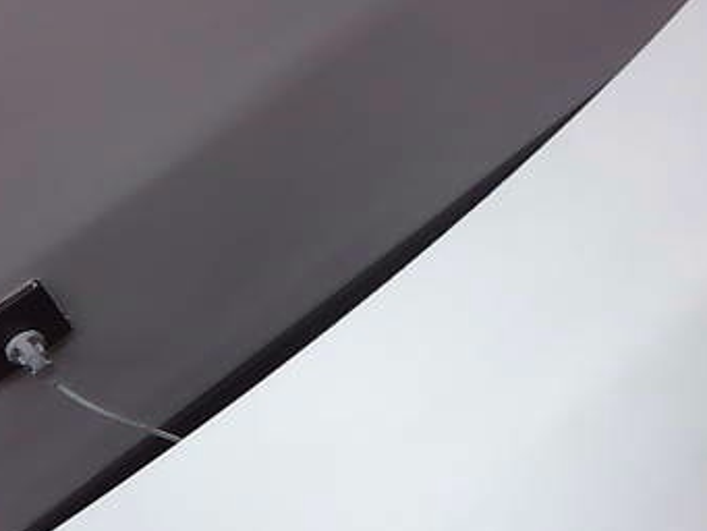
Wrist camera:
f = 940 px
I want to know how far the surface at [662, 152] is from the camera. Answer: 0.468 metres.
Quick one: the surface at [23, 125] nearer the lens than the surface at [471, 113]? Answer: Yep.
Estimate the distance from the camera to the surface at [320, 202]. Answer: 0.982 metres.
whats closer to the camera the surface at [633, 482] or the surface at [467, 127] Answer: The surface at [633, 482].
